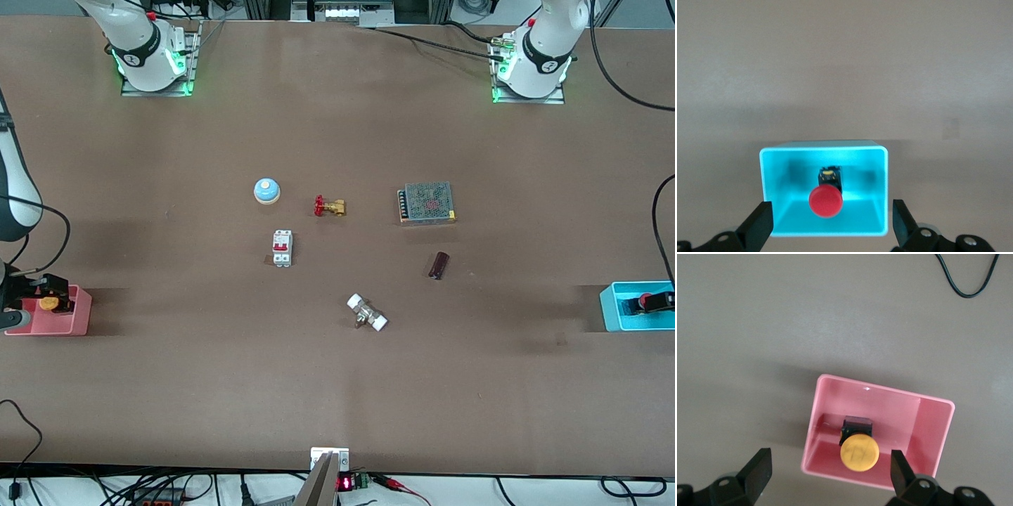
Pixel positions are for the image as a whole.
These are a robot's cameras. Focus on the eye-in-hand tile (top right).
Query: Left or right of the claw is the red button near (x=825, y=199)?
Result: left
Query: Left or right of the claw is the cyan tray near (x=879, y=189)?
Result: right
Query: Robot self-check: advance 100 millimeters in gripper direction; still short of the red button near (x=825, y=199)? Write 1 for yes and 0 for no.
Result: 0
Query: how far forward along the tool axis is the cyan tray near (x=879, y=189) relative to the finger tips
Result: 9.8 centimeters along the approach axis.
